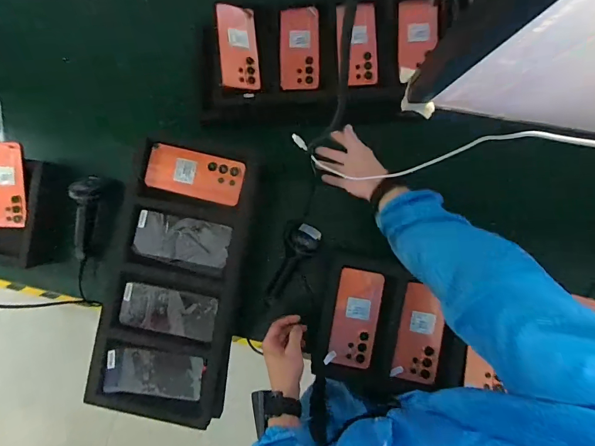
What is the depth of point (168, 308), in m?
0.62
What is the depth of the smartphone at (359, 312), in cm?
63.7
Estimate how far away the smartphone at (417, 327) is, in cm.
62.9
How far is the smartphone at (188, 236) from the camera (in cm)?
62.7
